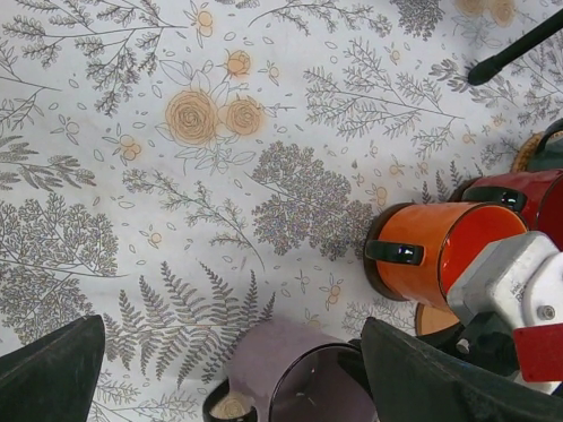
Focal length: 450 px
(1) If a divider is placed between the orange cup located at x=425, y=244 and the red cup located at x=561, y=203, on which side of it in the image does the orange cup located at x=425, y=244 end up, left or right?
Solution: left
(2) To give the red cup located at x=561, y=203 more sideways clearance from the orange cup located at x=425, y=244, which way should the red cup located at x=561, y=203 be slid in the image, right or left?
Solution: right
